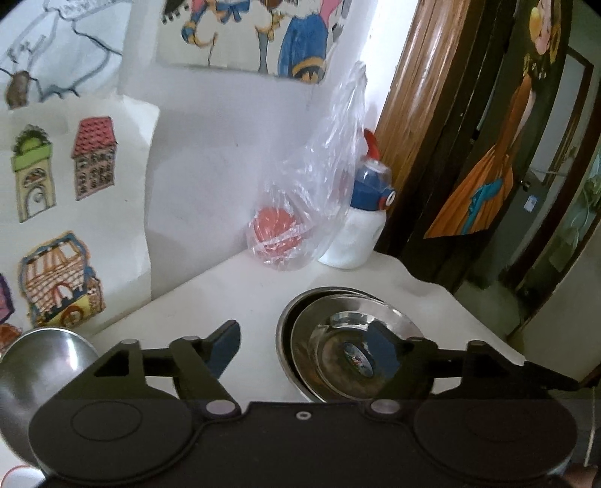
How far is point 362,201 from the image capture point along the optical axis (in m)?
0.35

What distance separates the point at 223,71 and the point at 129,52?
96 mm

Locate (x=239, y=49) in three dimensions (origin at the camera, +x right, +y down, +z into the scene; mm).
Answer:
(-58, -191, 197)

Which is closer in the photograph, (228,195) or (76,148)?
(76,148)

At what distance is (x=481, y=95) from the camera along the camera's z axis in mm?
479

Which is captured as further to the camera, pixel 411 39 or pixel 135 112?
pixel 411 39

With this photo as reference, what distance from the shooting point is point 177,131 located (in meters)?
0.21

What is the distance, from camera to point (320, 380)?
0.824 feet

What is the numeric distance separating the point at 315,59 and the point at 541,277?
2.36 m

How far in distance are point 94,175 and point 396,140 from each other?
400mm

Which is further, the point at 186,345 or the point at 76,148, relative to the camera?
the point at 76,148

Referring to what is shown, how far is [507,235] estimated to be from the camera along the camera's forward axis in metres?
1.45

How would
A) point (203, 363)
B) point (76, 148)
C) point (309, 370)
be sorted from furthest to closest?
1. point (309, 370)
2. point (76, 148)
3. point (203, 363)

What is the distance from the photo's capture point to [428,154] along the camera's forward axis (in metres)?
0.50

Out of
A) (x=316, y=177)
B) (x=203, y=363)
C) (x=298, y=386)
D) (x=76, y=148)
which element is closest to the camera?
(x=203, y=363)

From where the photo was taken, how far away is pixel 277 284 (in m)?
0.36

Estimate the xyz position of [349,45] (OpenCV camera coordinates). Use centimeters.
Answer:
(6.6, -30.7, 31.4)

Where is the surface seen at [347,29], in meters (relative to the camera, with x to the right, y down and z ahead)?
(0.060, -0.316, 0.286)

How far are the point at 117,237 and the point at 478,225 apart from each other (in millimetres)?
1164

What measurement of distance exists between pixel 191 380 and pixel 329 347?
0.781 feet

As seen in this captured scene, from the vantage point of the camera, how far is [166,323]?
0.27 meters

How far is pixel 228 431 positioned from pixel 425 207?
71.4cm

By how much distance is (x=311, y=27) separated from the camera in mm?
241
